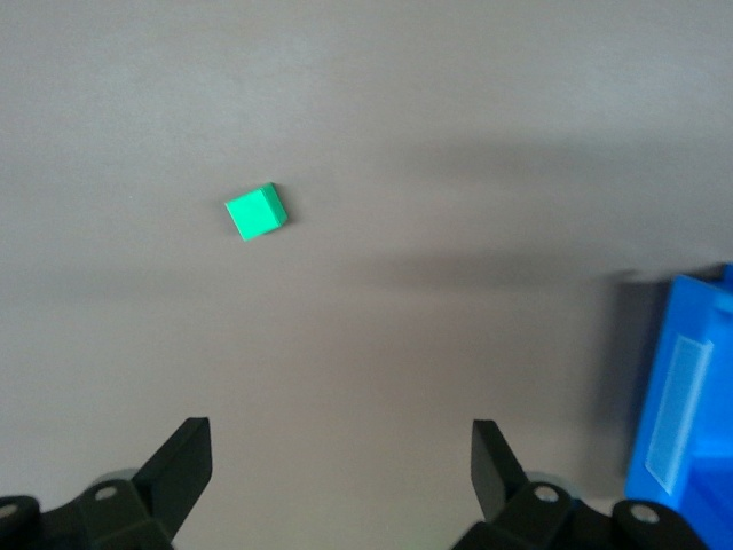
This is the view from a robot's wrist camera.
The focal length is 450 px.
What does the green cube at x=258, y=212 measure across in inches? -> Close to 1.6 inches.
